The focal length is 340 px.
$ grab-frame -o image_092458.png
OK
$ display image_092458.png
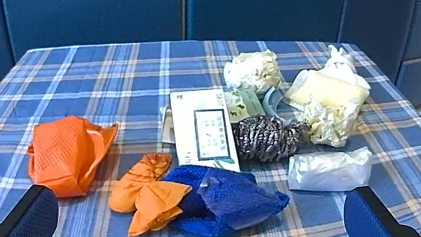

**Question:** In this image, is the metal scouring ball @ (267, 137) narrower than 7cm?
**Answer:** yes

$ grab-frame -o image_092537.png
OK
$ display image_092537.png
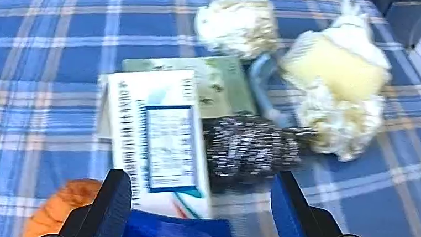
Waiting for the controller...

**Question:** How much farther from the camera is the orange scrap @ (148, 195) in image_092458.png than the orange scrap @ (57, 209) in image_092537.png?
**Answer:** 8.1cm

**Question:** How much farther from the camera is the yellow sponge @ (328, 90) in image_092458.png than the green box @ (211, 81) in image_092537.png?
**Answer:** 13.8cm

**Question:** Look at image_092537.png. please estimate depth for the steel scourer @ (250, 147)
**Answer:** 19.1cm

